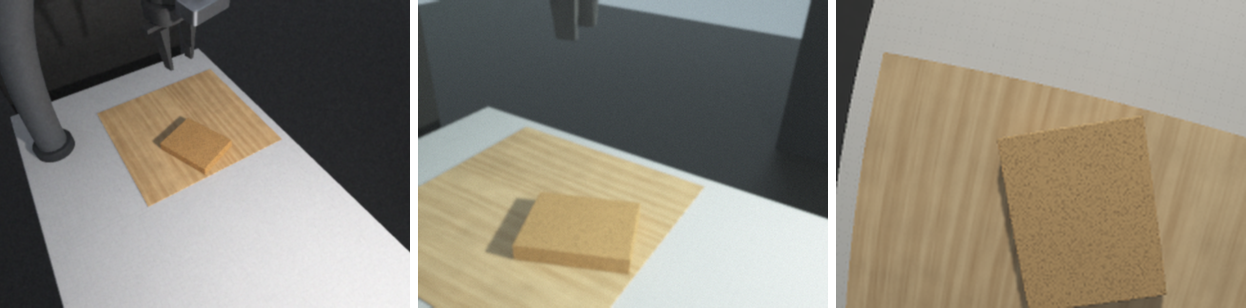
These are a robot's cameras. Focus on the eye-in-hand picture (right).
How far off is the box near (1085, 213) from whoever took this picture?

Around 33.0 centimetres

Taking depth into account, what's the distance between the box near (1085, 213) and the point at (1204, 251)?

Around 9.5 centimetres

I'd like the distance from the camera to the point at (1204, 251).

Around 34.1 centimetres

Can you estimate how far the point at (1073, 39) is from the point at (1161, 288)?

Around 18.6 centimetres

What's the z-distance of the point at (1073, 39) from the camera?

Around 34.7 centimetres

What distance separates the point at (1179, 10) from the camera?

Around 33.4 centimetres

What's the camera depth reading for the point at (1121, 15)?

Around 34.1 centimetres

